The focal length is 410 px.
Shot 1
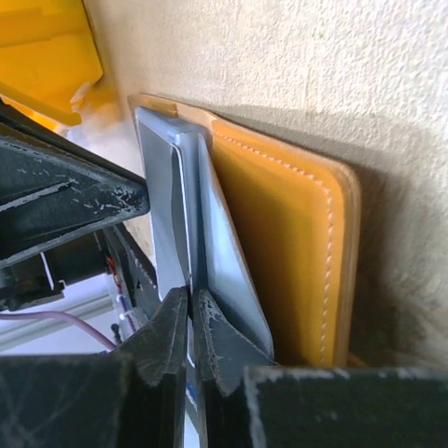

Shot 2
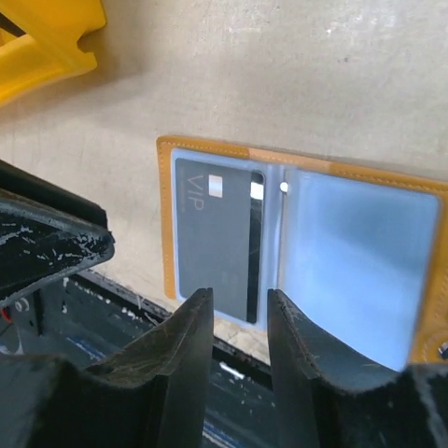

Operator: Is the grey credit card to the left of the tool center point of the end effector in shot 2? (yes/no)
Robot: yes
